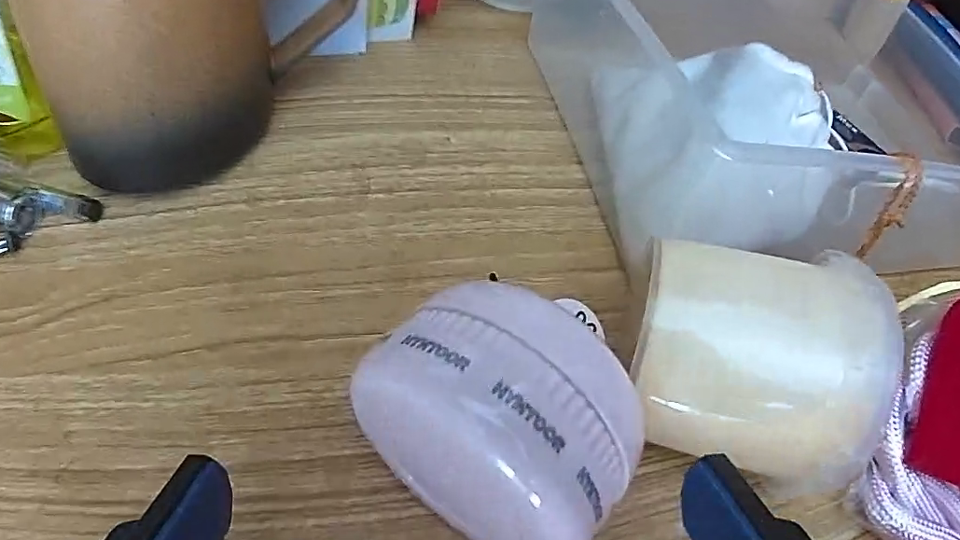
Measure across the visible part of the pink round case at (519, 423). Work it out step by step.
True size ≈ 5.6 cm
Endpoints: (417, 311), (606, 519)
Apparent size = sqrt((606 - 417)^2 + (519 - 311)^2) = 281 px
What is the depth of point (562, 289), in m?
0.187
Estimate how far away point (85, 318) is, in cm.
15.6
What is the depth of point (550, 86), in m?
0.242
